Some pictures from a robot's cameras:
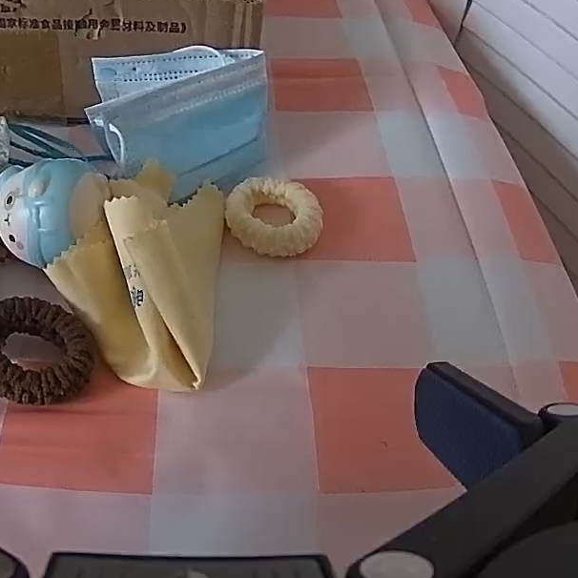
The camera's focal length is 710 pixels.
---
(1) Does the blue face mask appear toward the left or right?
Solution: left
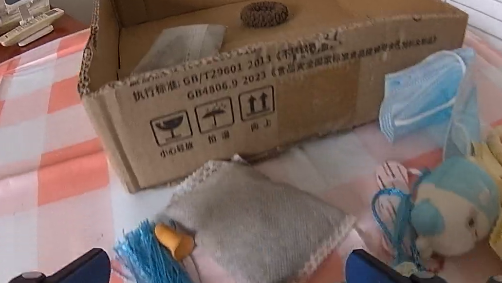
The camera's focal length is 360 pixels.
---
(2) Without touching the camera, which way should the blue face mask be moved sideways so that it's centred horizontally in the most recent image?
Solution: left
